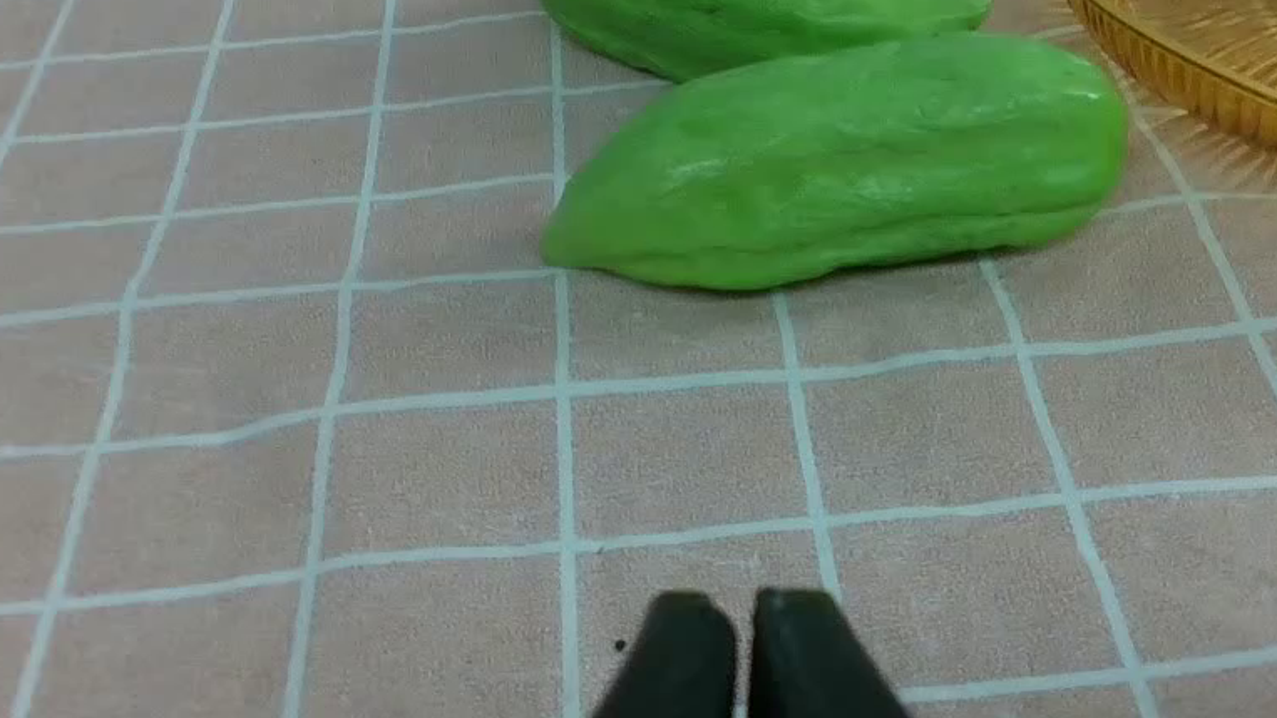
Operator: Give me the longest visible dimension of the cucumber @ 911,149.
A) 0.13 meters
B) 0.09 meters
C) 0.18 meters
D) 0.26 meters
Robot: A
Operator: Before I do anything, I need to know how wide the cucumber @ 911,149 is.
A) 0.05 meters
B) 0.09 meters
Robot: A
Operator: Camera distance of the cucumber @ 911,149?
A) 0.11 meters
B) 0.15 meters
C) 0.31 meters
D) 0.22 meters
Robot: C
